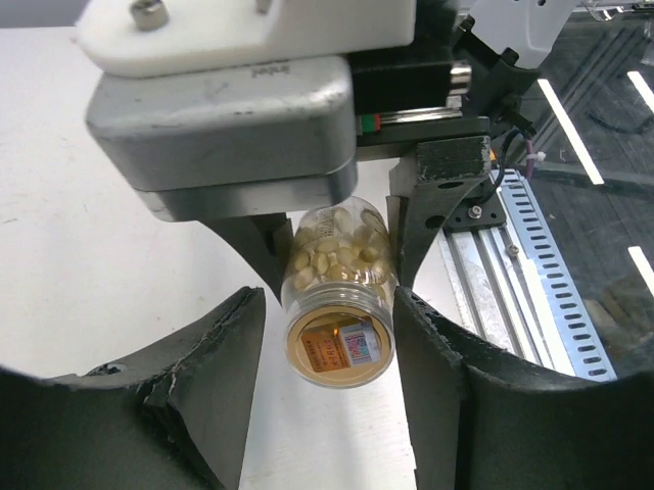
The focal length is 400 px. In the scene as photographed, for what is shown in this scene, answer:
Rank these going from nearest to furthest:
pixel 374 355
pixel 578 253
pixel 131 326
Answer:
pixel 374 355 → pixel 131 326 → pixel 578 253

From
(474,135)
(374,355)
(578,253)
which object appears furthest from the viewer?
(578,253)

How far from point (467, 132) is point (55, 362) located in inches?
14.31

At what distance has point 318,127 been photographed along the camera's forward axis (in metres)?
0.058

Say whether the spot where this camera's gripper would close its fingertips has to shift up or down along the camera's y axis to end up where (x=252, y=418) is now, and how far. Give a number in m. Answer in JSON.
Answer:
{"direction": "down", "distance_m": 0.118}

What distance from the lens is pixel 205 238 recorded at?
389mm

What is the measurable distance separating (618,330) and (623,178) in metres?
0.194

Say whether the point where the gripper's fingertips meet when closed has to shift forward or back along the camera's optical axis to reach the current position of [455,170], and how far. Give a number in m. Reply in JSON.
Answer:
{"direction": "back", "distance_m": 0.036}

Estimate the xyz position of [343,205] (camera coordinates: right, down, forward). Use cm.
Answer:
(0.8, -2.2, 20.1)

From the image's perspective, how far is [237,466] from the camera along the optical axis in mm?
108

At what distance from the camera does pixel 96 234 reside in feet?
1.253

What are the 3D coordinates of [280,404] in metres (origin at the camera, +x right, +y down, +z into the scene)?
(-0.038, 0.127, 0.326)

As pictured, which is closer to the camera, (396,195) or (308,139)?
(308,139)

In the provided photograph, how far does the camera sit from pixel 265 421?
1.048ft

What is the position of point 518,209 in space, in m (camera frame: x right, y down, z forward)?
(0.208, -0.043, 0.433)

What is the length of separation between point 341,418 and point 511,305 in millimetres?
193

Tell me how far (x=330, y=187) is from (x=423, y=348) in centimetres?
4.9

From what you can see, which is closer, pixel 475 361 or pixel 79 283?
pixel 475 361

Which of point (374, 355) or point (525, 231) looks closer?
point (374, 355)

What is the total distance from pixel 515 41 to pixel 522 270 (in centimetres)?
21.1

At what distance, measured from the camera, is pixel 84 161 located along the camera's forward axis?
41.8 cm

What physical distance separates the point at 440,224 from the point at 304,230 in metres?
0.061

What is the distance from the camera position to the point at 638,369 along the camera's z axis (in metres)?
0.363

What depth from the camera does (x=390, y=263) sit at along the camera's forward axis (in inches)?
6.64

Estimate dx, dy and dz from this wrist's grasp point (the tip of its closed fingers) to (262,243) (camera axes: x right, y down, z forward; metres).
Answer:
(-0.026, -0.020, 0.012)

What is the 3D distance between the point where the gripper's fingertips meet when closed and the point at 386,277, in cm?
2.7

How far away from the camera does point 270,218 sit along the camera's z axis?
0.169m
